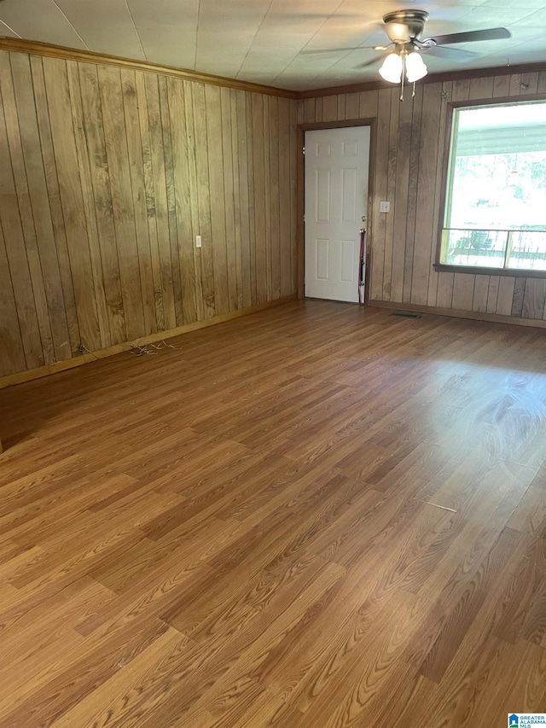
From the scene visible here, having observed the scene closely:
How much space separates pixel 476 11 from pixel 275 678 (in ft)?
12.7

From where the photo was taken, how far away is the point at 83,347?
454cm

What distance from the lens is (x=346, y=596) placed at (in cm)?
188

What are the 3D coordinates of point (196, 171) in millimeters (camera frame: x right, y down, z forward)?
(-767, -1936, 5273)

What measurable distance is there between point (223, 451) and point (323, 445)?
1.88ft

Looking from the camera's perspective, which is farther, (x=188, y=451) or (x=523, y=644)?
(x=188, y=451)

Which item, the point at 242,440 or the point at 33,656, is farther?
the point at 242,440

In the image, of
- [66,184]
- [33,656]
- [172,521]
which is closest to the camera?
[33,656]

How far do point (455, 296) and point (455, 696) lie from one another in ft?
16.0

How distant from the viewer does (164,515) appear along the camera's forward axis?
238 centimetres

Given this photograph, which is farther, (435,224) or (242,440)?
(435,224)

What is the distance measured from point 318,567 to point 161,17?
3.34 meters

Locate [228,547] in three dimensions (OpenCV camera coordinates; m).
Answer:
(-0.18, 0.75, 2.15)

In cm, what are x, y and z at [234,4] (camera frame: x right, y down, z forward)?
(-23, -210, 306)

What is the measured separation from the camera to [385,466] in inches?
109

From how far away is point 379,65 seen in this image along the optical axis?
4.78 m

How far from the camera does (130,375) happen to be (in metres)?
4.24

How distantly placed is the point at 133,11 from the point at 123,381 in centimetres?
247

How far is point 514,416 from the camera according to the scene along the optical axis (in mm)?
3324

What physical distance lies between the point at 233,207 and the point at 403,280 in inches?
83.4

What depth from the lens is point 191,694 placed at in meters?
1.52

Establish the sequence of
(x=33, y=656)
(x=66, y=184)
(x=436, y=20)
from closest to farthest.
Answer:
(x=33, y=656) → (x=436, y=20) → (x=66, y=184)

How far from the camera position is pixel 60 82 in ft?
13.2
